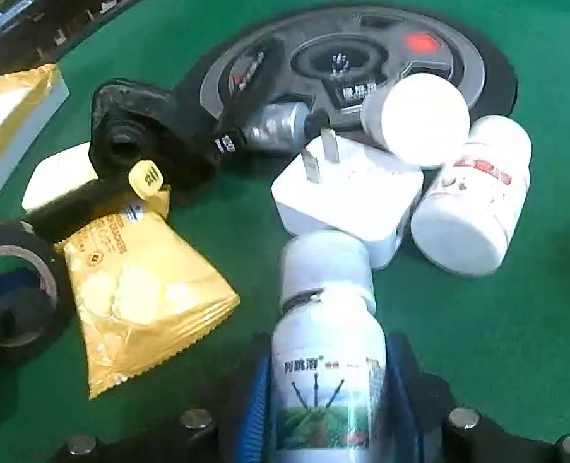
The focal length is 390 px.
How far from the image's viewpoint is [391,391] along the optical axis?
98 millimetres

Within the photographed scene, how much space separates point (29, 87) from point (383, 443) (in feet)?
1.272

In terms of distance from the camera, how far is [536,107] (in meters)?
0.187

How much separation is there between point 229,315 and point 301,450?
2.83 inches

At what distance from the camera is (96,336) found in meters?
0.144

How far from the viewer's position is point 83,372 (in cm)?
14.9

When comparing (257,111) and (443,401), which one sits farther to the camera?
(257,111)

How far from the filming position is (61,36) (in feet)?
5.176

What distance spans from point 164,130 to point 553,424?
19.4 centimetres

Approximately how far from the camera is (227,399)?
0.294ft

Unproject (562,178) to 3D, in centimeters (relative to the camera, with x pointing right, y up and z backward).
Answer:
(13.4, 2.8, -15.5)

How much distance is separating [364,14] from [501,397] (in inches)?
11.70

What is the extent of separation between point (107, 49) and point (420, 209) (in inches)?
15.82

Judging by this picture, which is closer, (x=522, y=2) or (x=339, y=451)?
(x=339, y=451)

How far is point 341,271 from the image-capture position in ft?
0.388

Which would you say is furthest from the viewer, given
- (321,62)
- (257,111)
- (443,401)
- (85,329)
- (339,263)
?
(321,62)

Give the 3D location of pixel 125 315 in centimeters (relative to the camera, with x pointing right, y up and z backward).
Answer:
(-6.4, -3.2, -14.4)

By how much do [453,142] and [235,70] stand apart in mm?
175

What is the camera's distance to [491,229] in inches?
4.66

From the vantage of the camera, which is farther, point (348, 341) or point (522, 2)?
point (522, 2)

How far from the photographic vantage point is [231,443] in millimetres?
75

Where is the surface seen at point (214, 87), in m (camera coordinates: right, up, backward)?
(-0.050, 0.098, -0.253)

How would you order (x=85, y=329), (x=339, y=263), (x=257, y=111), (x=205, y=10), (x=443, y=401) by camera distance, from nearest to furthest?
(x=443, y=401) < (x=339, y=263) < (x=85, y=329) < (x=257, y=111) < (x=205, y=10)
